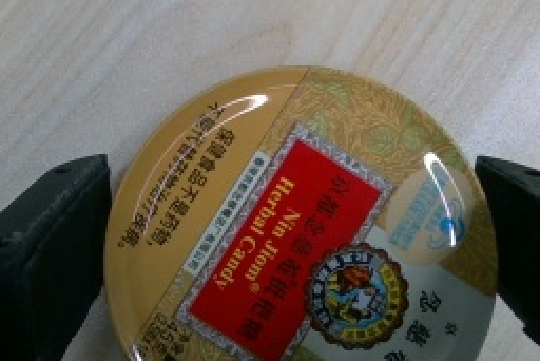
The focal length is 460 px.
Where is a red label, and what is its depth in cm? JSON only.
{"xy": [315, 203], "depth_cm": 8.2}
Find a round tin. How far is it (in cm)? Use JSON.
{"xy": [302, 254], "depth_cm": 8.1}
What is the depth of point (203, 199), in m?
0.082
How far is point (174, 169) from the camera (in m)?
0.082
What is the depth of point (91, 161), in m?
0.087
